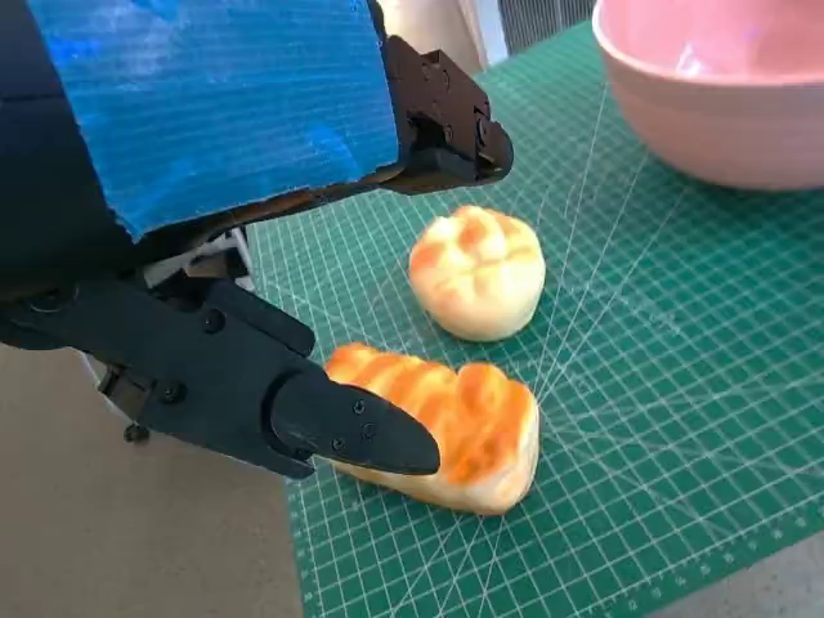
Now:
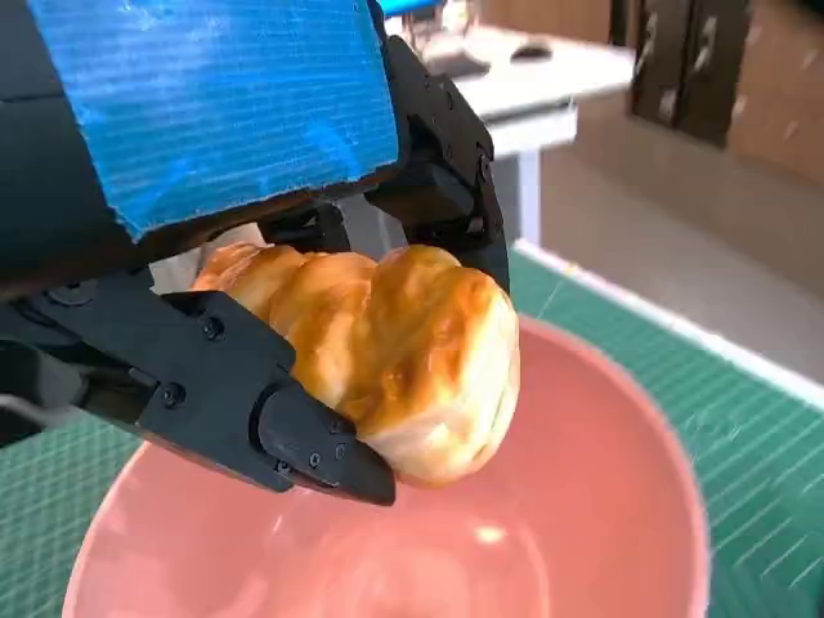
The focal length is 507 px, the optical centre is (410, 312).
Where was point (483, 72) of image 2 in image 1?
out of view
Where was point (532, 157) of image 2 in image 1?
out of view
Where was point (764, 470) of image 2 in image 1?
out of view
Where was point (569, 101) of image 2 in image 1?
out of view
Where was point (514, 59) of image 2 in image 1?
out of view
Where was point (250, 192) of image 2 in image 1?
on the gripper
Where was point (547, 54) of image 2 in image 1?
out of view
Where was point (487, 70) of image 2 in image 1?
out of view
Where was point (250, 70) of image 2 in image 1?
on the gripper
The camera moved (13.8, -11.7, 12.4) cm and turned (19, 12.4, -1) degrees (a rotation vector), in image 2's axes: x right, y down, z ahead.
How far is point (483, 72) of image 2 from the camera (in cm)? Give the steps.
Match in image 1: out of view, so can't triangulate
Estimated depth ≈ 87.6 cm
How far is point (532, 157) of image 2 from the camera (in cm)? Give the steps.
Match in image 1: out of view, so can't triangulate
Estimated depth ≈ 101.7 cm
